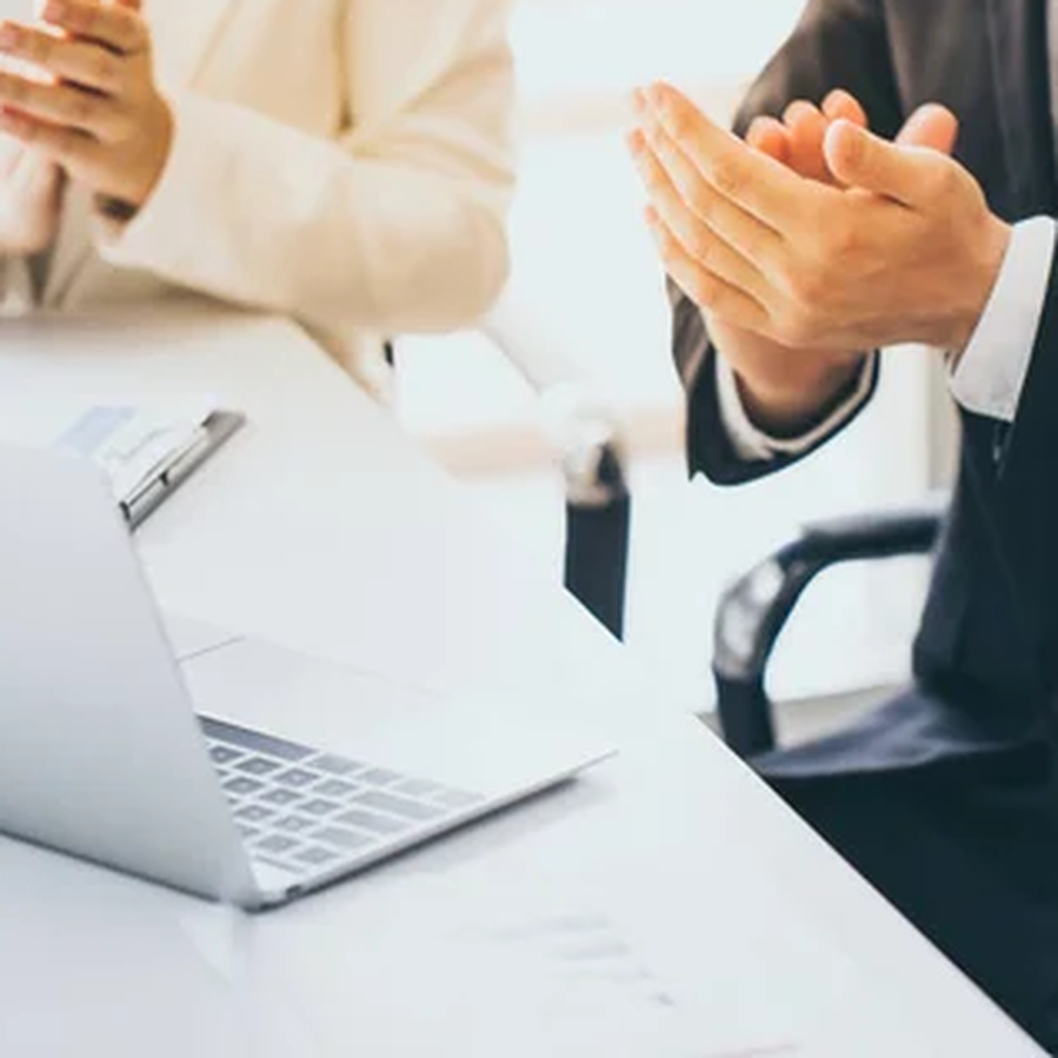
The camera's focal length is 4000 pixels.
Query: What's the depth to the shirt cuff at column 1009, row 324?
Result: ~180.0 centimetres
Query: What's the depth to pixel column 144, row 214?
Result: ~216.0 centimetres
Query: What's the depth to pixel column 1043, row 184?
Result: ~199.0 centimetres
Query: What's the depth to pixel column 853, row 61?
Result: ~214.7 centimetres
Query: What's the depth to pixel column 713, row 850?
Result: ~152.8 centimetres
